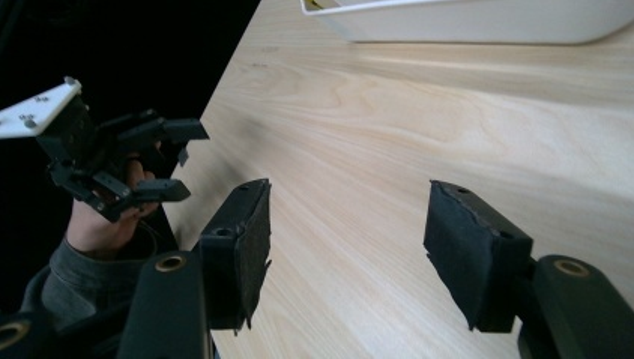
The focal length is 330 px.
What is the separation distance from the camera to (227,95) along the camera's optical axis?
500 millimetres

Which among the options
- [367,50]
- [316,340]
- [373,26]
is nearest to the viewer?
[316,340]

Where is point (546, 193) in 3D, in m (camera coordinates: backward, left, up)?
(-0.142, -0.100, -0.006)

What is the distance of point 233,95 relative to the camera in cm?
47.8

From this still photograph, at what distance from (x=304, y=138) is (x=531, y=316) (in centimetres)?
25.0

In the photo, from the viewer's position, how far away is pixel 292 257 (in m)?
0.253

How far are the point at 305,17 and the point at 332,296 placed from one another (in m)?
0.324

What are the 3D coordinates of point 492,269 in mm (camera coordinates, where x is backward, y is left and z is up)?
(-70, -38, -19)

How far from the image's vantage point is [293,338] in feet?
0.729

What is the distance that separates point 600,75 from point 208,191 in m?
0.391

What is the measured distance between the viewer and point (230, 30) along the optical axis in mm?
1045

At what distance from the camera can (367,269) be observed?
7.77 inches

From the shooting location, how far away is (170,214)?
0.502 metres

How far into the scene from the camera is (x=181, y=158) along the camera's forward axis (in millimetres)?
551

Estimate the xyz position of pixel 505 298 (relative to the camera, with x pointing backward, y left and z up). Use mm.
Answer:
(-72, -42, -26)

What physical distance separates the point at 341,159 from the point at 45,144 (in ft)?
0.827

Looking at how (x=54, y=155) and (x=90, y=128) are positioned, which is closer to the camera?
(x=54, y=155)

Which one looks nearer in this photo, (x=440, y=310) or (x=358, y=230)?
(x=440, y=310)

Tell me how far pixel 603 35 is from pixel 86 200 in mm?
364

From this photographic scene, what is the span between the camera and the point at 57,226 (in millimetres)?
1006

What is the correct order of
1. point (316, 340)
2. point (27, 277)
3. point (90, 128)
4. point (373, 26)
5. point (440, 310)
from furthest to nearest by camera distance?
point (27, 277)
point (90, 128)
point (373, 26)
point (316, 340)
point (440, 310)

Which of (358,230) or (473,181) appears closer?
(473,181)

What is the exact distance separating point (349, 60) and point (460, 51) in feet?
0.358
